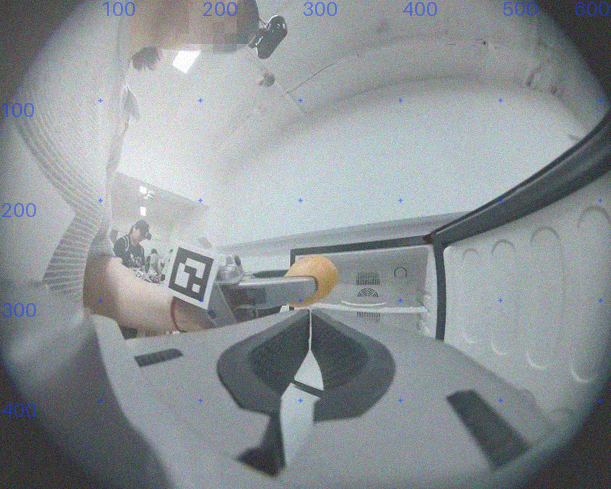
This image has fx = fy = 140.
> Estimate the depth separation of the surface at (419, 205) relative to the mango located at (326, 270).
roughly 24.1 inches
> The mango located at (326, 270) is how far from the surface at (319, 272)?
roughly 0.5 inches
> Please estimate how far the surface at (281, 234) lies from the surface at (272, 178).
roughly 31.1 inches
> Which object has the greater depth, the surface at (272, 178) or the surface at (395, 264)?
the surface at (272, 178)
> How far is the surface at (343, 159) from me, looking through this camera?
roughly 46.2 inches
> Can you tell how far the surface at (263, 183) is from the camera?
roughly 69.4 inches
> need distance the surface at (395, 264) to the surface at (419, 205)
roughly 24.6 inches
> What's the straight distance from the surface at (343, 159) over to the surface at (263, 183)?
roughly 42.2 inches
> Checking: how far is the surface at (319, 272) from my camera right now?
roughly 7.4 inches
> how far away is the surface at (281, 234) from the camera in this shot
roughly 54.8 inches
